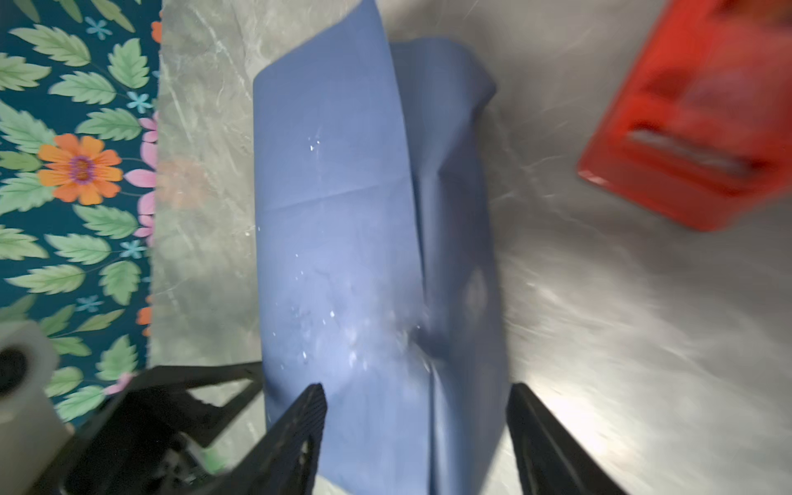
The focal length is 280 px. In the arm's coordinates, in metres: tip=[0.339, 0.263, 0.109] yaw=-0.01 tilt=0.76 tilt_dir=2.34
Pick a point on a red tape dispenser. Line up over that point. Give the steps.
Red tape dispenser: pixel (689, 148)
Where the gripper would land: (436, 377)
Error right in the picture ≈ 0.077 m
Error up in the picture ≈ 0.074 m
Picture right, in the arm's axes = (cos(yaw), sin(yaw)) = (cos(-0.01), sin(-0.01)) = (1.000, -0.010)
Picture up, in the arm's axes = (-sin(yaw), cos(yaw)) = (0.010, 1.000)
Move = error right × picture right + error up × picture up = 0.077 × (1.000, -0.010) + 0.074 × (0.010, 1.000) = (0.078, 0.073) m
Target = tip + move = (0.339, 0.263) + (0.078, 0.073) = (0.417, 0.336) m
Distance to move = √(0.078² + 0.073²) = 0.107 m
Already lined up (within 0.02 m)? 0.107 ≥ 0.02, so no
